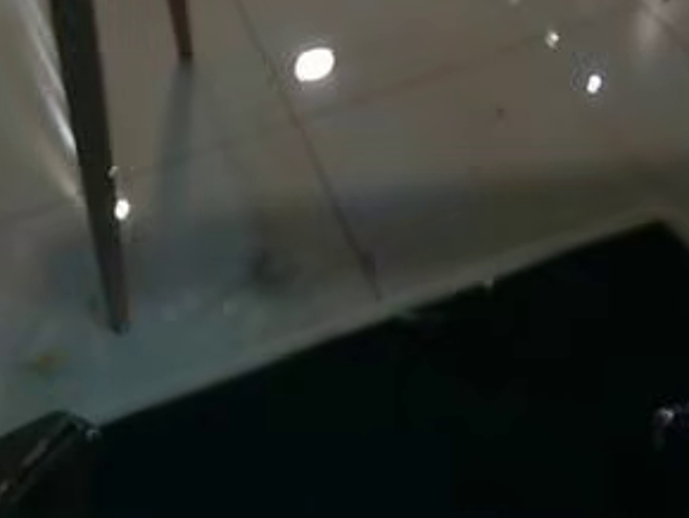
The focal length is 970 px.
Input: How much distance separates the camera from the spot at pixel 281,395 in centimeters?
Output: roughly 103.2cm
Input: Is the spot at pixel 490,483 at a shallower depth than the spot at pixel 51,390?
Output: yes
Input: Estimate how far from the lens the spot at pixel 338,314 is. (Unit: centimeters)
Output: roughly 110.0cm
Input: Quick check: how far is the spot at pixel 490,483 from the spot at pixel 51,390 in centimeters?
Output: roughly 50.8cm
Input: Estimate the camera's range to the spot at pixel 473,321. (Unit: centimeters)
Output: roughly 105.6cm
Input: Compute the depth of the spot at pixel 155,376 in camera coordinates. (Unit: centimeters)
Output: roughly 108.2cm
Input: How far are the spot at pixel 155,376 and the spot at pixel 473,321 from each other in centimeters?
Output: roughly 35.7cm
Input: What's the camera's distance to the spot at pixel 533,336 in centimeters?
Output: roughly 103.0cm
